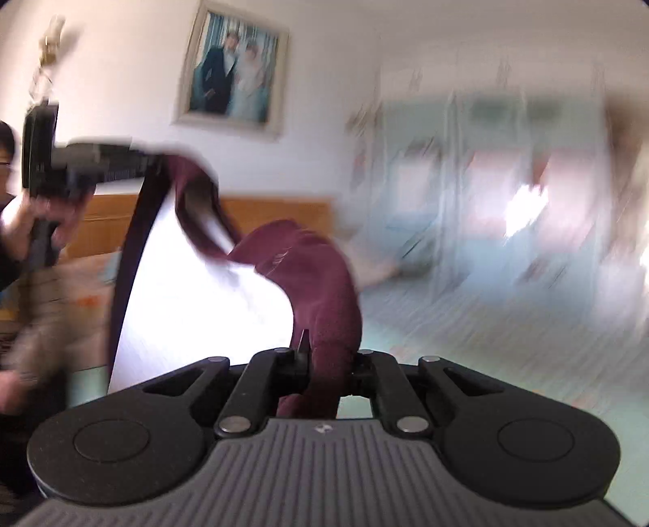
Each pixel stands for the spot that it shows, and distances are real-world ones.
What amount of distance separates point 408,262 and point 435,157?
92.0 centimetres

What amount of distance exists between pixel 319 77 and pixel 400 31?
0.974m

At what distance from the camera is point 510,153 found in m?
1.923

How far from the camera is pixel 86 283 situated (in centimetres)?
81.8

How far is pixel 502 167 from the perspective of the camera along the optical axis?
77.94 inches

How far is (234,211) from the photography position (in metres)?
1.404

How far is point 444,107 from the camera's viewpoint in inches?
84.93

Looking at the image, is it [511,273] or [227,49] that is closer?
[227,49]

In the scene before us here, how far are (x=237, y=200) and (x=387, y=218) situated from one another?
1.506 meters

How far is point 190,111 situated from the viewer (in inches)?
55.28

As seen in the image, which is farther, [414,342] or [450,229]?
[450,229]

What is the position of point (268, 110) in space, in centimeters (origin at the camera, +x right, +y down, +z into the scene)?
(-38.8, -103.3, 174.7)

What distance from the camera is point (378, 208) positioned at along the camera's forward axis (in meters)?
2.626

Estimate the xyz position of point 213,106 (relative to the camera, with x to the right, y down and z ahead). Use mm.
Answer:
(-662, -944, 1486)

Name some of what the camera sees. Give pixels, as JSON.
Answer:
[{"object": "maroon garment", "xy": [321, 284]}, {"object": "green bed", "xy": [467, 345]}]

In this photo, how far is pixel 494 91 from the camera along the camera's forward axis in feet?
6.152

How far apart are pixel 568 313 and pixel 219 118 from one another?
278.3cm
